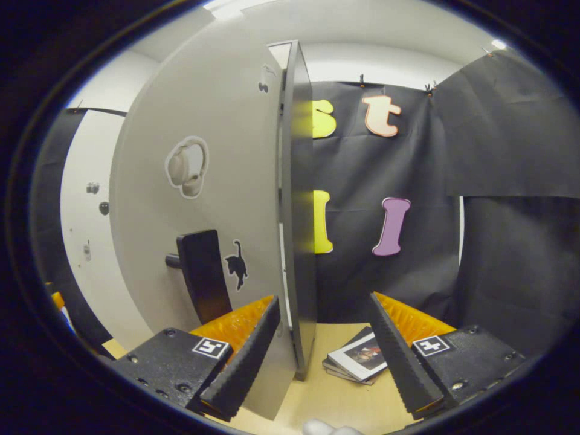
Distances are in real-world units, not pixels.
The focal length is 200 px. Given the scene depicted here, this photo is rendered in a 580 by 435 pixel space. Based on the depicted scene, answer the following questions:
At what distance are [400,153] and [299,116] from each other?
63.2cm

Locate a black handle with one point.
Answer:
(203, 275)

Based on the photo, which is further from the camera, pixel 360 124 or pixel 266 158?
pixel 360 124

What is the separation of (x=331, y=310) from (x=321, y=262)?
0.312 m

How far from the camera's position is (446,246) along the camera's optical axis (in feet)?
2.301

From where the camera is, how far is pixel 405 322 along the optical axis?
3.34 inches

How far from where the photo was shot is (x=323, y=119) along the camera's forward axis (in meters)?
0.818

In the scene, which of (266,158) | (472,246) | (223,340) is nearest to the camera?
(223,340)

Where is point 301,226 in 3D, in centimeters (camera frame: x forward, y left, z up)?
(39.5, -2.4, -2.2)

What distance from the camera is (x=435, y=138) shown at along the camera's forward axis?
0.685m

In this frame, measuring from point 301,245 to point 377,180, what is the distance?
603mm

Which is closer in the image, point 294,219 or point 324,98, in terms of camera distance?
point 294,219

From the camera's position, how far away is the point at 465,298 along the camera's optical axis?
1.734 feet

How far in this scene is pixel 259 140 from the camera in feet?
0.807

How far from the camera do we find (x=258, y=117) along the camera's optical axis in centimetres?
23.6

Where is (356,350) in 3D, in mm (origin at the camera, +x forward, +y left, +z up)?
(456, -193, -489)

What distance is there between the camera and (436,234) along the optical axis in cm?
72.0

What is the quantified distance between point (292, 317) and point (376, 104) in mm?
1053
